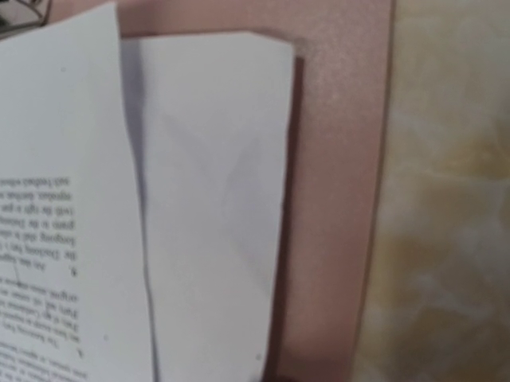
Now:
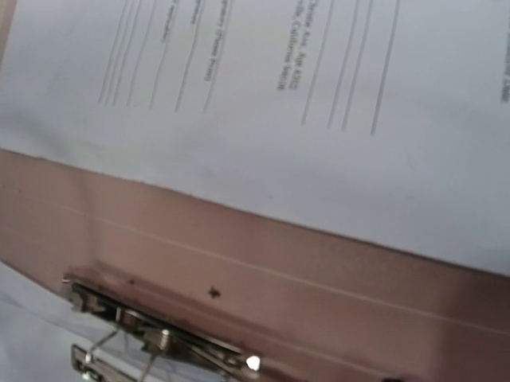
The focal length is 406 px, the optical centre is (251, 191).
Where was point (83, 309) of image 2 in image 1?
out of view
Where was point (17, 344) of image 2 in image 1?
out of view
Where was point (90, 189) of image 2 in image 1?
out of view
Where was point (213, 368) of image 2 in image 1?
out of view
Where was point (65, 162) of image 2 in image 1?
out of view
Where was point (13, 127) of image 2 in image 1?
out of view
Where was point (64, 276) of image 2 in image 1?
out of view
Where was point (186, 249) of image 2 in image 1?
out of view
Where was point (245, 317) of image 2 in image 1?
out of view
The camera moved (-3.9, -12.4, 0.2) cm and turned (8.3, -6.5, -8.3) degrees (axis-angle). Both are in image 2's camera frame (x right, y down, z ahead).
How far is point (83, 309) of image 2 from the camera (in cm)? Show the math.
Same point in image 1: out of view, so can't triangulate
Depth by eye ≈ 16.1 cm
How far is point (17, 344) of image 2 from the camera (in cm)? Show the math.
Same point in image 1: out of view, so can't triangulate
Depth by eye ≈ 18.2 cm
